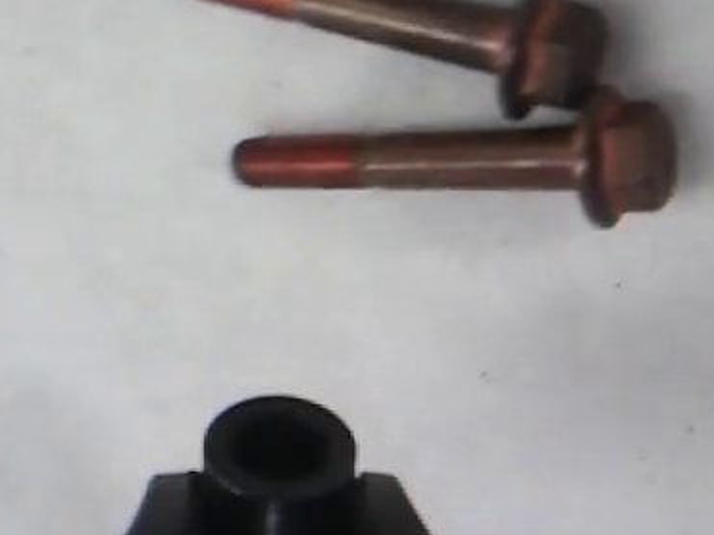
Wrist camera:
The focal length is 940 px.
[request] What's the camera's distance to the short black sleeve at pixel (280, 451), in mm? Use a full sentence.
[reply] In this image, the depth of the short black sleeve at pixel (280, 451) is roughly 110 millimeters.
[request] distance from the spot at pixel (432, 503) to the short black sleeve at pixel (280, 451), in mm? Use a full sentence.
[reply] The vector from the spot at pixel (432, 503) to the short black sleeve at pixel (280, 451) has a length of 87 millimeters.
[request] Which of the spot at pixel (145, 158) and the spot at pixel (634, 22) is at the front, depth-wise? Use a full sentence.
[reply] Of the spot at pixel (145, 158) and the spot at pixel (634, 22), the camera is closer to the spot at pixel (634, 22).
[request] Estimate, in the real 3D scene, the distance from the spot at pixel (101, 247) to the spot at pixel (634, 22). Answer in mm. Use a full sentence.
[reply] distance from the spot at pixel (101, 247) to the spot at pixel (634, 22) is roughly 118 millimeters
